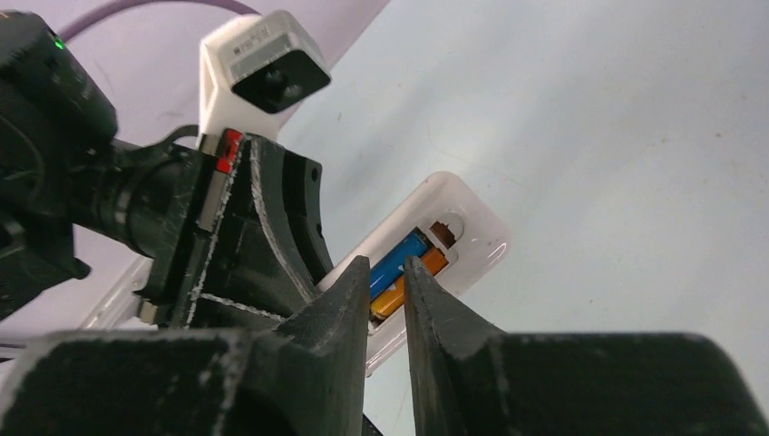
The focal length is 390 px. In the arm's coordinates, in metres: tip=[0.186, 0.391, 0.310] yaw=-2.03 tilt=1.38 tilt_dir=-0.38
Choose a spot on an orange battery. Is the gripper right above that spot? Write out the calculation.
Orange battery: at (388, 302)
Going straight down, the gripper lands at: (502, 361)
Error right in the image ≈ -0.010 m
Error up in the image ≈ -0.006 m (as if seen from straight overhead; perspective puts the point's pixel above the landing spot)
Image right, in the arm's axes = (cos(yaw), sin(yaw)) = (cos(-2.03), sin(-2.03)) = (-0.443, -0.896)
Image up, in the arm's axes = (-sin(yaw), cos(yaw)) = (0.896, -0.443)
Move = error right · image right + error up · image up = -0.010 · (-0.443, -0.896) + (-0.006) · (0.896, -0.443) = (-0.001, 0.012) m
Goal = tip + move = (0.186, 0.391) + (-0.001, 0.012) = (0.185, 0.403) m
Length of the move = √((-0.001)² + 0.012²) = 0.012 m
Lined up (within 0.02 m)? 0.012 < 0.02, so yes
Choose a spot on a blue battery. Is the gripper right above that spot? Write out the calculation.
Blue battery: at (391, 263)
Going straight down, the gripper lands at: (502, 361)
Error right in the image ≈ -0.006 m
Error up in the image ≈ 0.008 m
Image right, in the arm's axes = (cos(yaw), sin(yaw)) = (cos(-2.03), sin(-2.03)) = (-0.443, -0.896)
Image up, in the arm's axes = (-sin(yaw), cos(yaw)) = (0.896, -0.443)
Move = error right · image right + error up · image up = -0.006 · (-0.443, -0.896) + 0.008 · (0.896, -0.443) = (0.010, 0.002) m
Goal = tip + move = (0.186, 0.391) + (0.010, 0.002) = (0.196, 0.393) m
Length of the move = √(0.010² + 0.002²) = 0.010 m
Lined up (within 0.02 m)? 0.010 < 0.02, so yes
